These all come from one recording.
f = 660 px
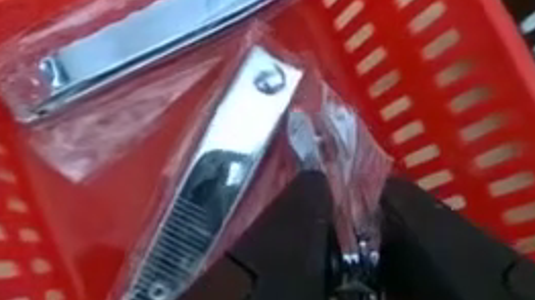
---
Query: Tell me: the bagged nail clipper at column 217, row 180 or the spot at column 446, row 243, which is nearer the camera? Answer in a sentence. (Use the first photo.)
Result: It's the spot at column 446, row 243.
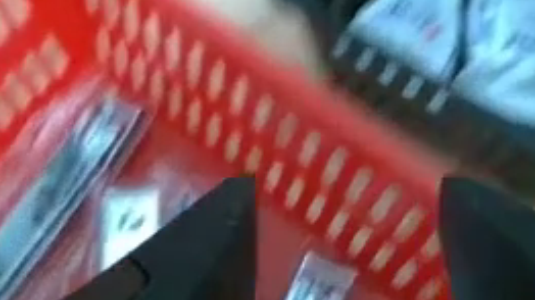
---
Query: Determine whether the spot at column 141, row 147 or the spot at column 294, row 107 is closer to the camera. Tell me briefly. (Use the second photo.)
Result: Closer: the spot at column 294, row 107
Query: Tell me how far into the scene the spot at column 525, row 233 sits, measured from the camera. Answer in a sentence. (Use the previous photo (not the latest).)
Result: It's 5.8 in away.
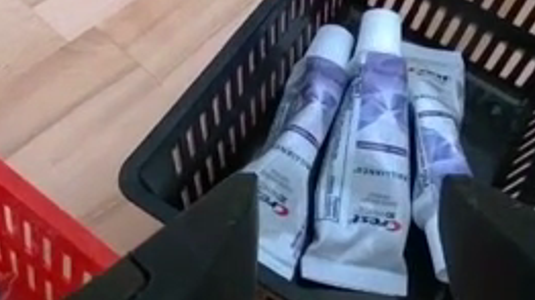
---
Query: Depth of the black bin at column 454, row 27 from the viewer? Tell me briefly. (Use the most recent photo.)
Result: Roughly 10.4 in.
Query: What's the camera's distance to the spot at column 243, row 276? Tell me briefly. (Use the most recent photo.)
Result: About 3.7 in from the camera.
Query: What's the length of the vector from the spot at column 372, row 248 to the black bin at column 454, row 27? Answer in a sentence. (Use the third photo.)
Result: I get 4.0 in.
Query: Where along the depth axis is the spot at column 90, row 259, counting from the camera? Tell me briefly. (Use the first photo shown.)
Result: Depth: 6.0 in.
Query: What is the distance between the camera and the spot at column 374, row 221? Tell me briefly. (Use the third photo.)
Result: Roughly 8.7 in from the viewpoint.
